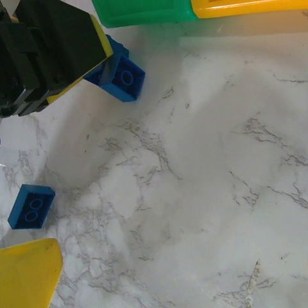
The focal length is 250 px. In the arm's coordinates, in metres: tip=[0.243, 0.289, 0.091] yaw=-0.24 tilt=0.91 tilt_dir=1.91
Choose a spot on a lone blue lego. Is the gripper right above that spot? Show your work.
Lone blue lego: pixel (32, 205)
Spot straight below the gripper: (259, 244)
Offset right in the image ≈ -0.253 m
Offset up in the image ≈ 0.035 m
Image right, in the arm's axes = (cos(yaw), sin(yaw)) = (cos(-0.24), sin(-0.24)) = (0.971, -0.238)
Image up, in the arm's axes = (-sin(yaw), cos(yaw)) = (0.238, 0.971)
Move = offset right × image right + offset up × image up = -0.253 × (0.971, -0.238) + 0.035 × (0.238, 0.971) = (-0.237, 0.094) m
New position = tip + move = (0.243, 0.289) + (-0.237, 0.094) = (0.006, 0.383) m
Length of the move = √((-0.237)² + 0.094²) = 0.255 m
Lined up (within 0.02 m)? 0.255 ≥ 0.02, so no
